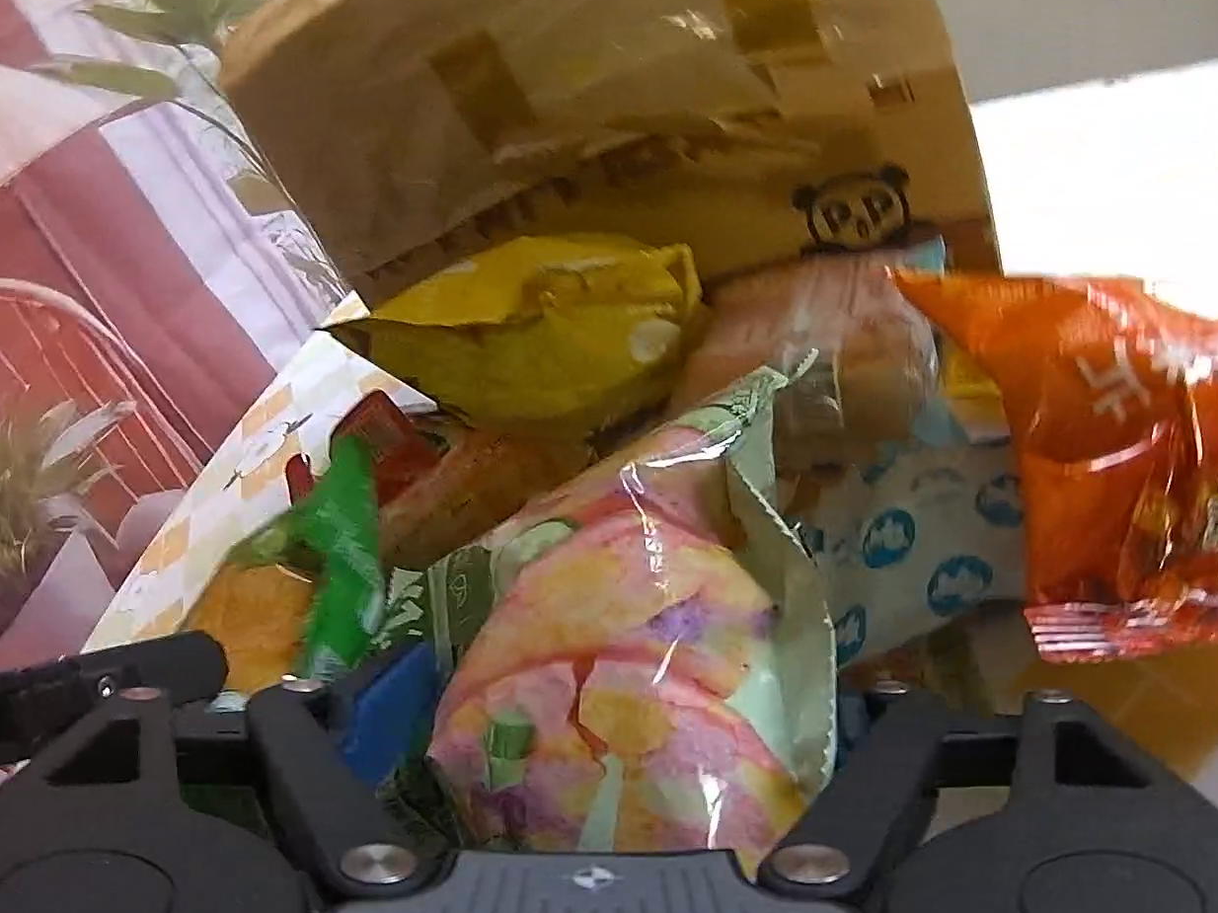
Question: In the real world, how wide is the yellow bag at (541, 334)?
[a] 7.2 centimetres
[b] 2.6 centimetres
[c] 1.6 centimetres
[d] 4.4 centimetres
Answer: [a]

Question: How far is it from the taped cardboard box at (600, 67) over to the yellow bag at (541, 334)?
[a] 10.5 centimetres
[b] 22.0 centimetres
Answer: [a]

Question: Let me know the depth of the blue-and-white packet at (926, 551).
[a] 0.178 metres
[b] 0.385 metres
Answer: [a]

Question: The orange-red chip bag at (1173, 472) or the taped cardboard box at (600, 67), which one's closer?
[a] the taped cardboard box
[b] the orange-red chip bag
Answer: [b]

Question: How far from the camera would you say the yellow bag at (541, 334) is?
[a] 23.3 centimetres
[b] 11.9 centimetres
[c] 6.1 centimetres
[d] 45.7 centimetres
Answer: [a]

